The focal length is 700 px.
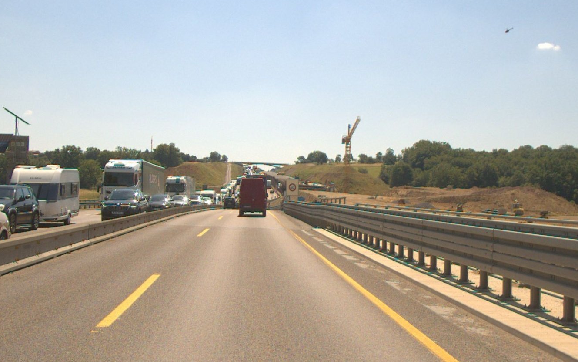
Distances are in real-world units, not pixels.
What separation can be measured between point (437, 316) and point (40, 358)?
506 cm

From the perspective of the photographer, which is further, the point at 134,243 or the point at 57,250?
the point at 134,243

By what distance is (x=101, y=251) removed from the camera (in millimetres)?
18257

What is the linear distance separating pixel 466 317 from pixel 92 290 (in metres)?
5.73

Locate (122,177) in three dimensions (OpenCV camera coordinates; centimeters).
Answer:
(-1269, -27, 5315)

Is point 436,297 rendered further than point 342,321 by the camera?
Yes

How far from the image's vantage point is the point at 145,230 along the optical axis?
28.9 meters

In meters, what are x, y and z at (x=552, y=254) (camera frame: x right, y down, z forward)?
(3.18, 0.84, 8.62)

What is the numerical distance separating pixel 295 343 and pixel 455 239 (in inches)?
233

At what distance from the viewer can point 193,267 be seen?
48.3 ft

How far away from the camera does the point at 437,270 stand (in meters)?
14.2

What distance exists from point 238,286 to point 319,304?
215cm

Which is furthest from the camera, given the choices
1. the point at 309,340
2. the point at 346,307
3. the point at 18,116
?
the point at 18,116

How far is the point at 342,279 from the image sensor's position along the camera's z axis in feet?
43.1

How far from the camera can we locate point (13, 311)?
8943 millimetres

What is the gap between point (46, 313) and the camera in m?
8.88

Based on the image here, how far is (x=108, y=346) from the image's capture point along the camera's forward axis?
23.0 ft

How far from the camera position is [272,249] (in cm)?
2017

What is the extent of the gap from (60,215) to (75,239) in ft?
42.6

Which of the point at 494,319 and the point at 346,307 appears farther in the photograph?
the point at 346,307

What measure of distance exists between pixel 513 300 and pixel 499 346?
310 centimetres

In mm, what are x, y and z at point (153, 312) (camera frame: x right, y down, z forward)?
(-1754, 1619, 8987)

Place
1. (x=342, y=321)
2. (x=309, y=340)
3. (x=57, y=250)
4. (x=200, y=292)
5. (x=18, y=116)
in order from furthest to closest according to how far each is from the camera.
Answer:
(x=18, y=116) > (x=57, y=250) > (x=200, y=292) > (x=342, y=321) > (x=309, y=340)
